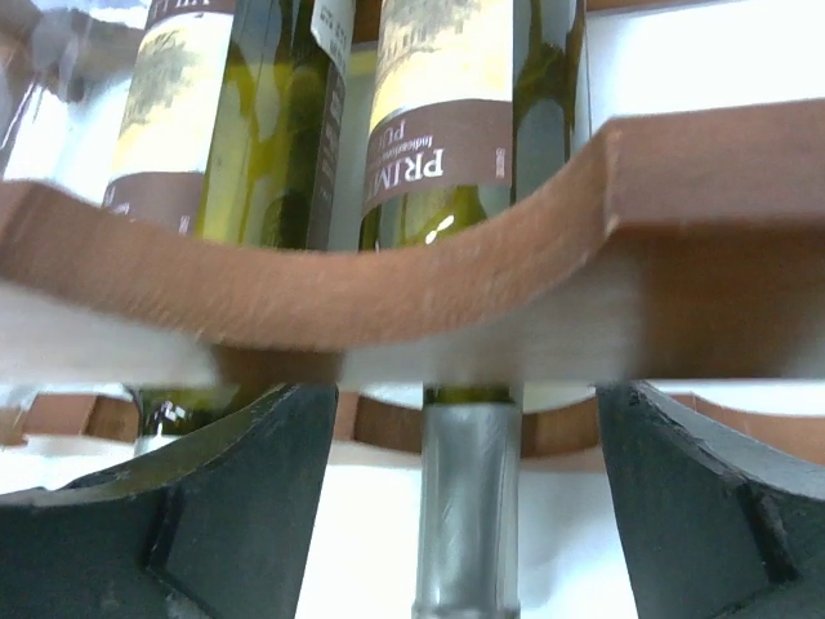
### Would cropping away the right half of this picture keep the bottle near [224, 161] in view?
yes

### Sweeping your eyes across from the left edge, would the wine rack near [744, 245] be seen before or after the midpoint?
after

